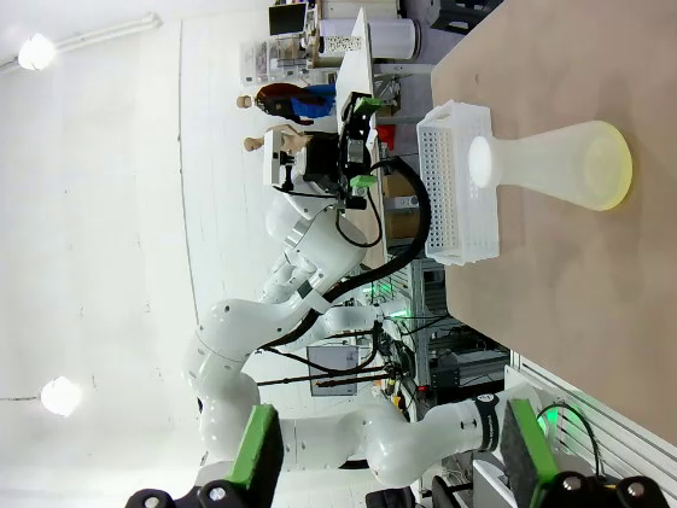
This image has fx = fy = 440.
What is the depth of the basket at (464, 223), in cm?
75.2
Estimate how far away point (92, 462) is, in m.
3.800
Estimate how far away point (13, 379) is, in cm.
387.9
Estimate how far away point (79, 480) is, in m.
3.489
